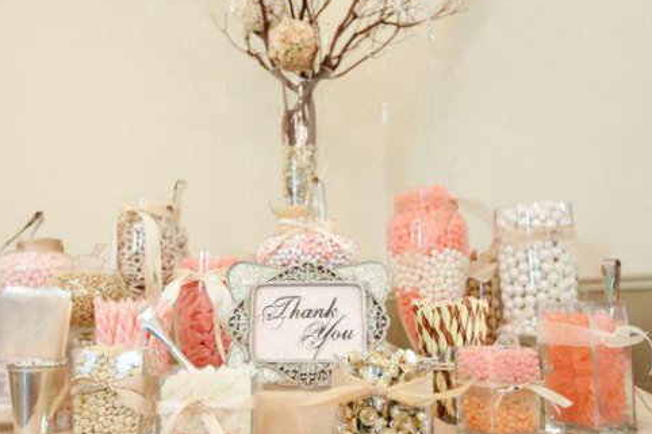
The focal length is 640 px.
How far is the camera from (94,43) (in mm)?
2004

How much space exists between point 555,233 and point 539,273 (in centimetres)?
8

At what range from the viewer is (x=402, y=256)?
127 cm

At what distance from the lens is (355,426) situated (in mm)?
758

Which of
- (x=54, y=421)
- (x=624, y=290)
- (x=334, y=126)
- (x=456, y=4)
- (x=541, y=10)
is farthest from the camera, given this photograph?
(x=334, y=126)

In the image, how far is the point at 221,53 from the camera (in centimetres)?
227

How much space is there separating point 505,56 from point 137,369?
1428 millimetres

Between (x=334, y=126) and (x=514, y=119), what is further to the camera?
(x=334, y=126)

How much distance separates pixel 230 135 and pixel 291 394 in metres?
1.45

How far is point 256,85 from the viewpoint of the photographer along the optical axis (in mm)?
2324

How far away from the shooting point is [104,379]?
2.70 feet

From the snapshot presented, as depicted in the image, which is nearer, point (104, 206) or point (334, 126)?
point (104, 206)

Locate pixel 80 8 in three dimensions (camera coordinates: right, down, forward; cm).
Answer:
(-78, -66, 200)

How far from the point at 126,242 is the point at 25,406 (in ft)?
1.52

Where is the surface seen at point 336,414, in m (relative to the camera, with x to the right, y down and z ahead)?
(0.01, 0.24, 0.78)

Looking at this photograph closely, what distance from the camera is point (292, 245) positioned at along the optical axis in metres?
1.08

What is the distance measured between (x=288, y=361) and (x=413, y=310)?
310mm

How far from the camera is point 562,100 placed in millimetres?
1645

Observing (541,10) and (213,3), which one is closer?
(541,10)

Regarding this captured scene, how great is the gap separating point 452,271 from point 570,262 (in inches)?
8.2

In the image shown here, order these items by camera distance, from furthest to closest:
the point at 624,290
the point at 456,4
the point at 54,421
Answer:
the point at 456,4 > the point at 624,290 > the point at 54,421

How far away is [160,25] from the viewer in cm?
215

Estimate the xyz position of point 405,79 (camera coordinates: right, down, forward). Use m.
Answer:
(0.29, -0.50, 2.34)
